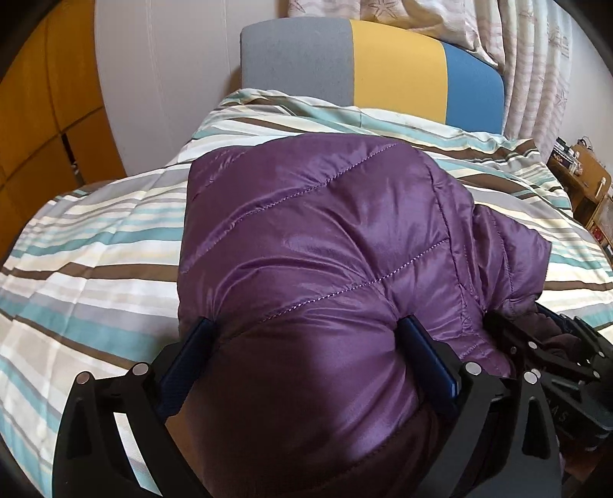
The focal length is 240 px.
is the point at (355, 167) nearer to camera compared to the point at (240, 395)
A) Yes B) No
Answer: B
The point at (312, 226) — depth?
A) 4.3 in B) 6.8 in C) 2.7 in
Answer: A
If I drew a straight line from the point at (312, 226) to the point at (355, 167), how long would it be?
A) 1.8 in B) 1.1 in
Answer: A
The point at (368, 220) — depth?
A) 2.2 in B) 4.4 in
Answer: B
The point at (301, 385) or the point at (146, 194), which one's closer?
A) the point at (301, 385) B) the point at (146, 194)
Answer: A
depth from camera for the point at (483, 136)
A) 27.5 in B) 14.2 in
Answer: A
